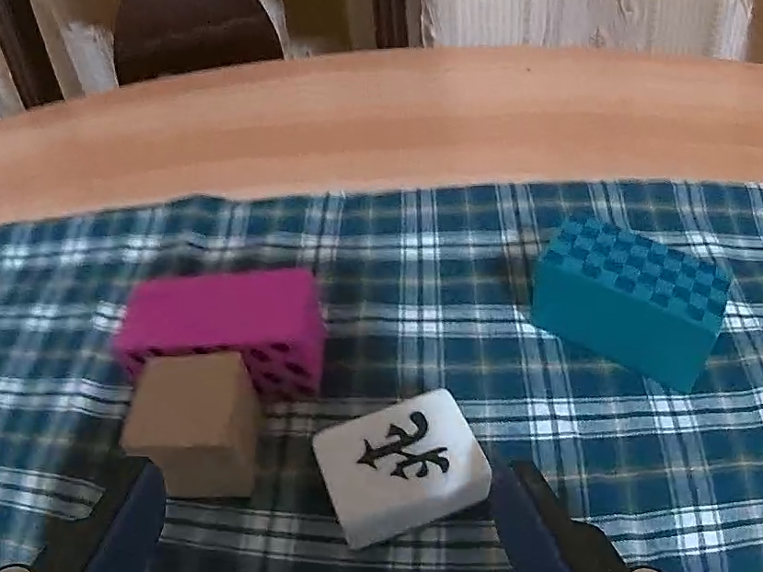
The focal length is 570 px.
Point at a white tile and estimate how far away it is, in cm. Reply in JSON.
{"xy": [388, 483], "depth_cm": 13.0}
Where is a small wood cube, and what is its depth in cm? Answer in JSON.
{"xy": [194, 408], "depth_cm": 14.1}
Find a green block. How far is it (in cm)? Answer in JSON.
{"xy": [613, 292], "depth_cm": 14.7}
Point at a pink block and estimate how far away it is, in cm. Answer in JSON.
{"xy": [266, 313], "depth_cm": 16.0}
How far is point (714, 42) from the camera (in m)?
0.428
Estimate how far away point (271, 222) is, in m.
0.230
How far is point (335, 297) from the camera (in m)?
0.199
